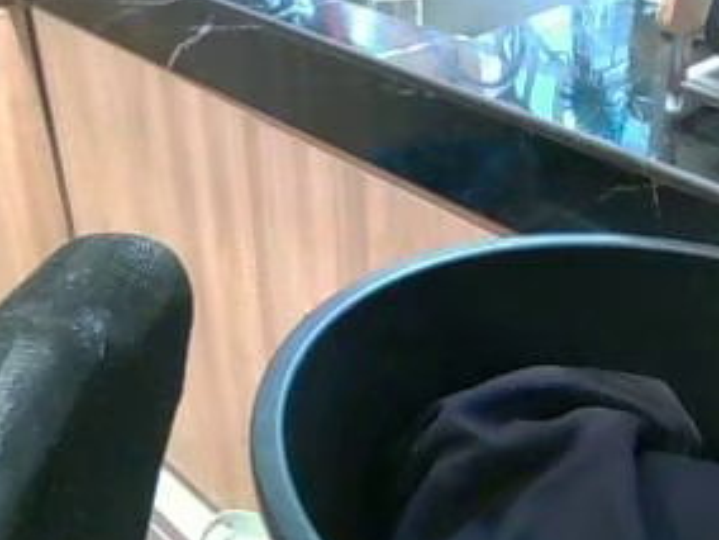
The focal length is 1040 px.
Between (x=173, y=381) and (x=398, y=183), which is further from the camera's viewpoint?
(x=398, y=183)

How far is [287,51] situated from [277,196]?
15.3 cm

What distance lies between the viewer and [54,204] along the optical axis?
1375mm

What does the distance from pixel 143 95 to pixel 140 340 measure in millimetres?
1039

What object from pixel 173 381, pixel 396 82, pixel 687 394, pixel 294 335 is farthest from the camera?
pixel 396 82

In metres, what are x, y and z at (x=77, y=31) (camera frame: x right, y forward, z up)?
(-0.315, 1.144, 0.267)

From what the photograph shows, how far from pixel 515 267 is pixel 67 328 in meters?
0.39

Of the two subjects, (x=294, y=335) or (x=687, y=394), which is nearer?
(x=294, y=335)

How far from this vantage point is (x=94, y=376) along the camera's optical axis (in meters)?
0.08

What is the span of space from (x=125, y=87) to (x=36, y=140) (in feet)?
0.93

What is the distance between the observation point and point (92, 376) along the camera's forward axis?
0.247ft

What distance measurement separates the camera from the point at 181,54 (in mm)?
994

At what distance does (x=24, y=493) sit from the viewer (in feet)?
0.22

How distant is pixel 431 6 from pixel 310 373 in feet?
3.20

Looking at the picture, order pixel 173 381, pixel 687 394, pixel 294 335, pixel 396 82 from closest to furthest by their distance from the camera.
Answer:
pixel 173 381
pixel 294 335
pixel 687 394
pixel 396 82

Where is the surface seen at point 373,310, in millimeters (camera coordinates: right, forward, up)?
(6, 417, -16)

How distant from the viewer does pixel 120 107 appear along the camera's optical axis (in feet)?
3.71

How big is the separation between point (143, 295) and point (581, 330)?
1.308 feet

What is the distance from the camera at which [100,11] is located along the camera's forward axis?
107.8 centimetres

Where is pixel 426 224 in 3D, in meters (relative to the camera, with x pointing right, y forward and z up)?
(0.055, 0.823, 0.037)

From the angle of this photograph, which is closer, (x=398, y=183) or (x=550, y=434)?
(x=550, y=434)

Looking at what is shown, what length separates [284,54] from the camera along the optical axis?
87.4cm

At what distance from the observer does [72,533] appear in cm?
7.2
